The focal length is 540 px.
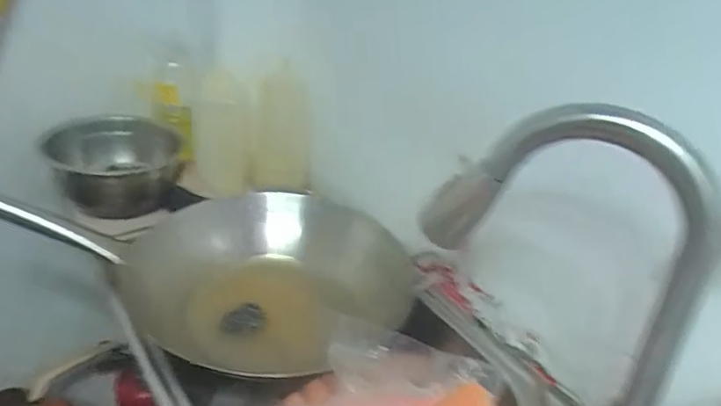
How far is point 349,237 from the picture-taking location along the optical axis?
836 mm

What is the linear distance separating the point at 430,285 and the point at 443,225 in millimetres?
281

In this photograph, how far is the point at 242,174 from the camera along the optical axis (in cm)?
92.7

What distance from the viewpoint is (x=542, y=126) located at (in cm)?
41.8

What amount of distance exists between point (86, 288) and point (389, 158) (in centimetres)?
71.2

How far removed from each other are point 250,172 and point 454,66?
0.545 metres

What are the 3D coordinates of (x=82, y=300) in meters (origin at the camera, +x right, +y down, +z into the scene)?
(-0.560, 0.196, 1.078)

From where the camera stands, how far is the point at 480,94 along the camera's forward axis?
0.536 metres

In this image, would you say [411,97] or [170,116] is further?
[170,116]

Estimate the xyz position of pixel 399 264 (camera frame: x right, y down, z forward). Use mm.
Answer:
(58, 90, 793)

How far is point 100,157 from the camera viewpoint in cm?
87.3

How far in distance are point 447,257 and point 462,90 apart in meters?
0.305

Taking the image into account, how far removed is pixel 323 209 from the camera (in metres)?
0.861

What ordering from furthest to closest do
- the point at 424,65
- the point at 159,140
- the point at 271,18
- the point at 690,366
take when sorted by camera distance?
the point at 159,140 → the point at 271,18 → the point at 690,366 → the point at 424,65

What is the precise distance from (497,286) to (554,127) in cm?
35.7

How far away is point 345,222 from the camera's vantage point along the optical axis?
0.842 metres

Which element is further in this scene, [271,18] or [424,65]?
[271,18]

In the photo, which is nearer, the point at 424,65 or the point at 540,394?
the point at 424,65

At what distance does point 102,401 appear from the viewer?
45.76 inches

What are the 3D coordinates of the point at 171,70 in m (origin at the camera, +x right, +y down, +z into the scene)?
(-0.311, -0.219, 0.884)

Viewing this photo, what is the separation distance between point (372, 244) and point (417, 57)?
17.70 inches

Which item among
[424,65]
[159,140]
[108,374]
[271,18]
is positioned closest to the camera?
[424,65]

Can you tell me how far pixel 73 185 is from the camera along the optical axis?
2.489 feet
